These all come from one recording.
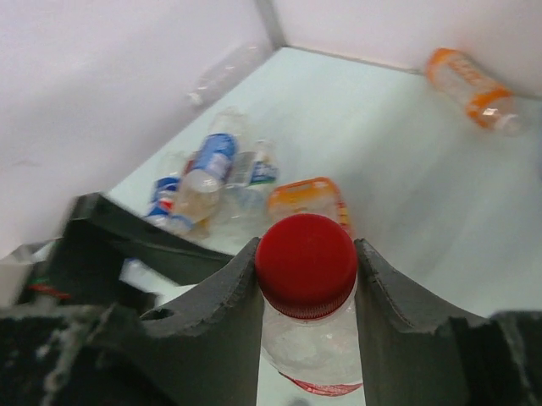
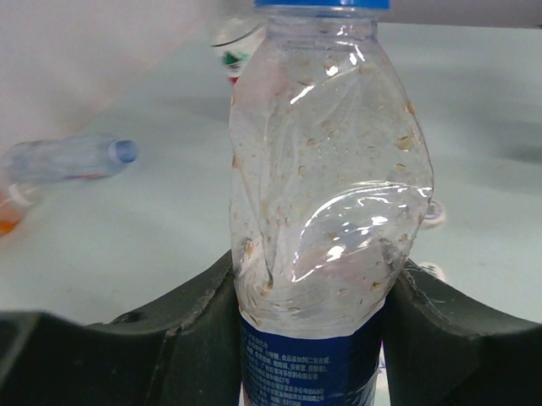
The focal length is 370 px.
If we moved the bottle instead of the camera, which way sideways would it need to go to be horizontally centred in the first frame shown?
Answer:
left
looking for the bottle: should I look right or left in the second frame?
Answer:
left
